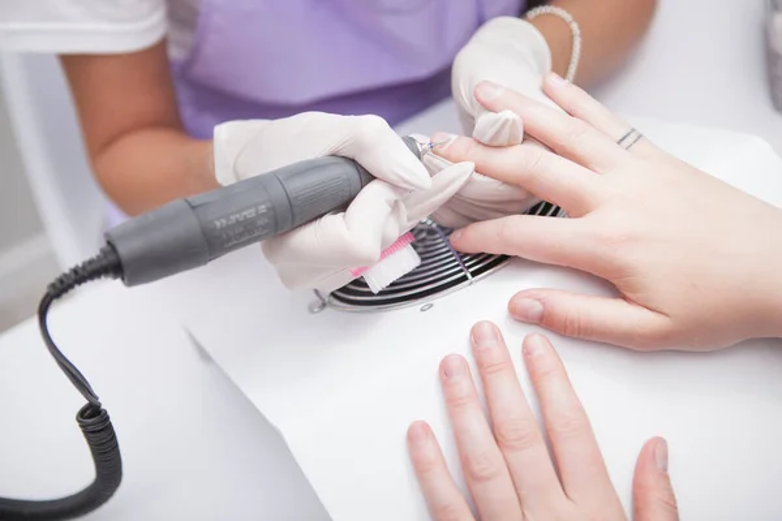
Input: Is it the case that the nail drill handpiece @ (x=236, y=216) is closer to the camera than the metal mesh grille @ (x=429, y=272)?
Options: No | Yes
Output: Yes
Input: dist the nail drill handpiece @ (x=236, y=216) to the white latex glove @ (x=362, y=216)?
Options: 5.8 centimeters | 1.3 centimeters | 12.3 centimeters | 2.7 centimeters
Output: 5.8 centimeters
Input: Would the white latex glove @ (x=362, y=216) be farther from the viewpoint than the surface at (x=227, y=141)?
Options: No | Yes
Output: No
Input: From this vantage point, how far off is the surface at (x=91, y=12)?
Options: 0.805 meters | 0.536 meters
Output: 0.536 meters
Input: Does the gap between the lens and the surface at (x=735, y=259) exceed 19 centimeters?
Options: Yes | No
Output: Yes
